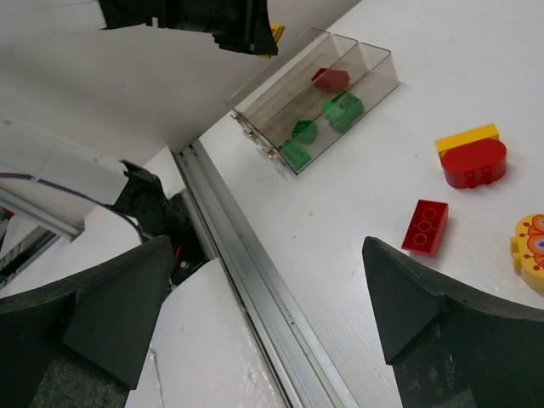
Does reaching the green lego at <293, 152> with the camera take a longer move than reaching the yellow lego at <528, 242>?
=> Yes.
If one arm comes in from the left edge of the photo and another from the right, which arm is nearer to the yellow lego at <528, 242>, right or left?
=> Right.
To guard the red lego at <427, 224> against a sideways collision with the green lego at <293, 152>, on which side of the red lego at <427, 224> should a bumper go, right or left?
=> Left.
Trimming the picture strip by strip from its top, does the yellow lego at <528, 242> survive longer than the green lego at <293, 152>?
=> Yes.
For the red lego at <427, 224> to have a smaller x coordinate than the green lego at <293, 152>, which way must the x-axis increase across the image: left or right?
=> Left.
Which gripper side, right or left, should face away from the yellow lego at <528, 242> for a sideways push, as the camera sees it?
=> Left.
